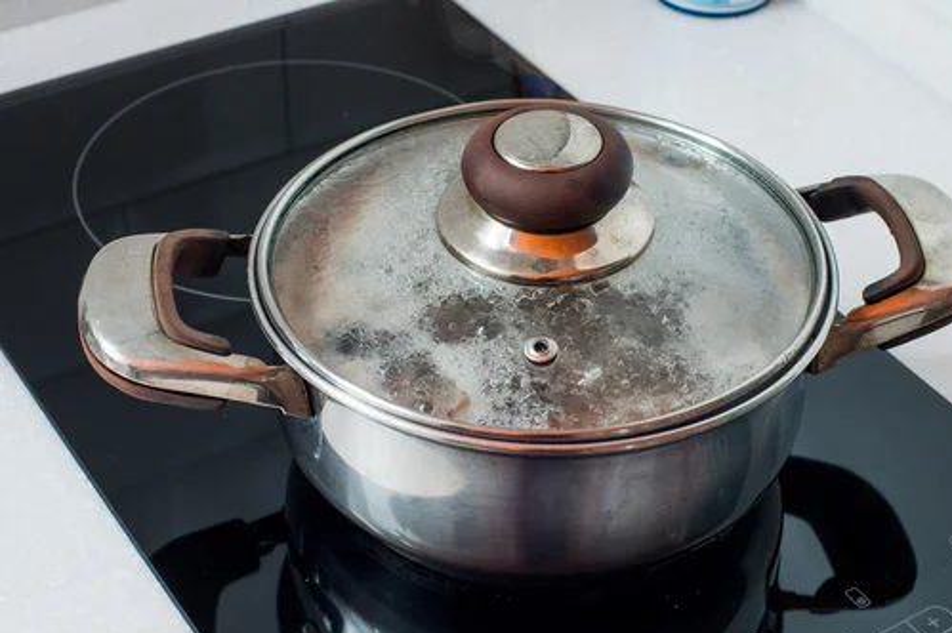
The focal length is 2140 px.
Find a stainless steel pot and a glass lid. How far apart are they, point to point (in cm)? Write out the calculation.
Stainless steel pot: pixel (531, 323), depth ≈ 74.7 cm
Glass lid: pixel (538, 273), depth ≈ 75.4 cm
Offset in the image plane ≈ 1.8 cm
Depth offset = 75.4 − 74.7 = 0.7 cm
Straight-line distance = √(offset in the image plane² + depth offset²) = √(1.8² + 0.7²) = 1.9 cm
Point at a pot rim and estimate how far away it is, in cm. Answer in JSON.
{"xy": [563, 437], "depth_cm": 70.3}
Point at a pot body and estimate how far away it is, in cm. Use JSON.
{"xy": [542, 490], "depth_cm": 72.1}
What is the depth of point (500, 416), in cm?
72.0
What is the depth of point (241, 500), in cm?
84.0
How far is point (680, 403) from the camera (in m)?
0.729
